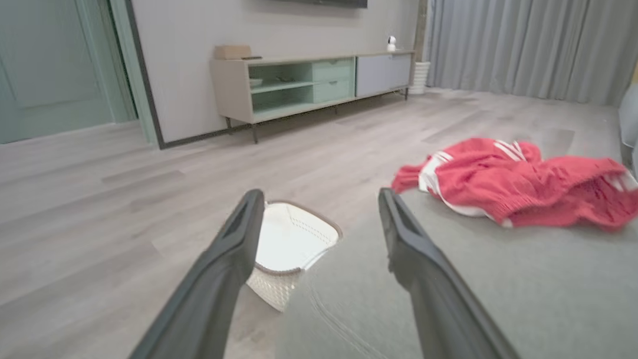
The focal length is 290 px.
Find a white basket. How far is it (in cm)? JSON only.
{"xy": [297, 234], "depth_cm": 79.3}
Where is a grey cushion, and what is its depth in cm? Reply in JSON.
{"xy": [585, 290], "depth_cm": 26.0}
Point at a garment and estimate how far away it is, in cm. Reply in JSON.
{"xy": [491, 178], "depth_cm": 37.9}
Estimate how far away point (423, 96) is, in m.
3.313
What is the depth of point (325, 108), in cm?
276.8
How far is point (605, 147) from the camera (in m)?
1.657
